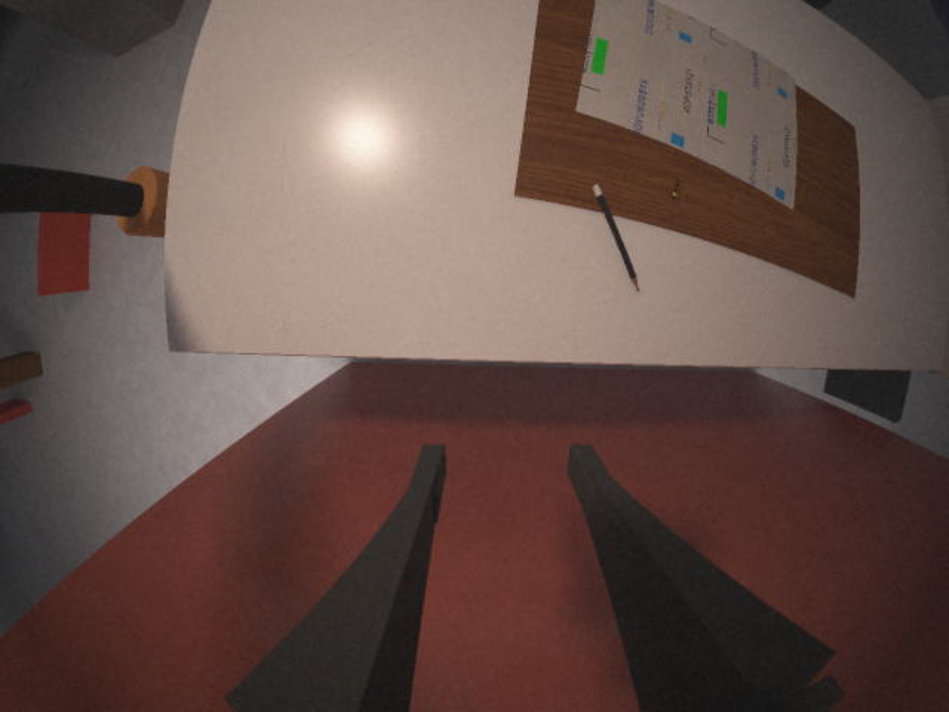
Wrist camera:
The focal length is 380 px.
Give me the fingertip distance to the sheet of paper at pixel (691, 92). (Unit: cm) Just the number.
43.6

Side offset from my fingertips to the pencil? (Unit: cm)
right by 11.9

Determine the left-right offset of the spot at pixel (257, 597) from the fingertips. (Unit: cm)
left by 20.2

Should you shift left or right to be lined up with the spot at pixel (246, 595)?
left

Distance the end effector must still advance to draw even with the spot at pixel (205, 543)? (Unit: cm) Just the number.
11.0

how far do the fingers have to go forward to get to the pencil
(Unit: cm) Just the number.
21.9

For alignment with the spot at pixel (205, 543), would you move the gripper left or right?
left

